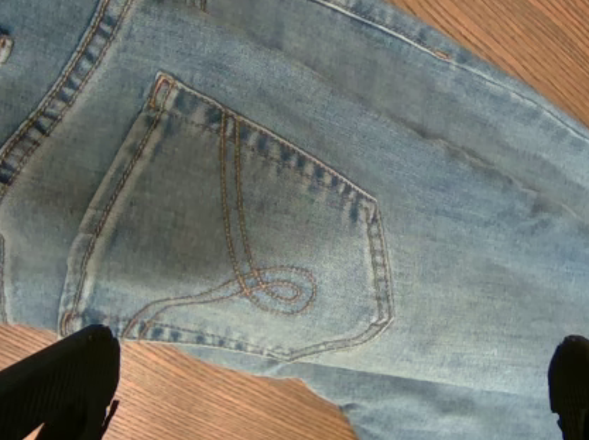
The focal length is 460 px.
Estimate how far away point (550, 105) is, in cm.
29.5
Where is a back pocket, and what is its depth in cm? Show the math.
Location: (238, 230)
Edges: (89, 198), (386, 241)
Size in pixels = sqrt((386 - 89)^2 + (241 - 198)^2) = 300 px
True size ≈ 17.2 cm
Depth = focal length * true size / size in pixels = 460 * 17.2 / 300 = 26.4 cm
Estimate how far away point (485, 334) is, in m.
0.319
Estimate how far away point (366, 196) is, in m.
0.281
